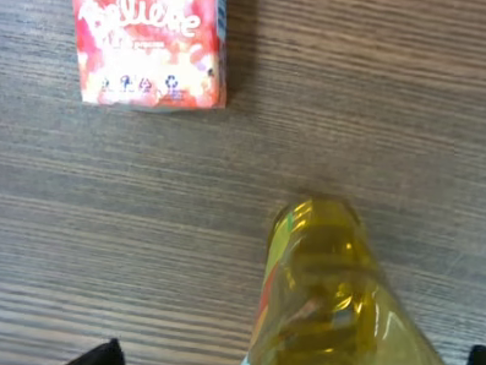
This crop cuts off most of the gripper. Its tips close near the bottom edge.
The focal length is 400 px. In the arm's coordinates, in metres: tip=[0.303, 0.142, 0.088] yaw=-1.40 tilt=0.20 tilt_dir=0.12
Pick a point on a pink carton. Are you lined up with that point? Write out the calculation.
Pink carton: pixel (152, 54)
Spot straight below the gripper: (292, 243)
Offset right in the image: about -0.052 m
Offset up in the image: about 0.082 m
Image right, in the arm's axes = (cos(yaw), sin(yaw)) = (cos(-1.40), sin(-1.40)) = (0.170, -0.985)
Image up, in the arm's axes = (-sin(yaw), cos(yaw)) = (0.985, 0.170)
Move = offset right * image right + offset up * image up = -0.052 * (0.170, -0.985) + 0.082 * (0.985, 0.170) = (0.072, 0.065) m
Goal = tip + move = (0.303, 0.142) + (0.072, 0.065) = (0.375, 0.207) m
Length of the move = sqrt(0.072^2 + 0.065^2) = 0.097 m
Lined up (within 0.02 m)? 0.097 >= 0.02, so no
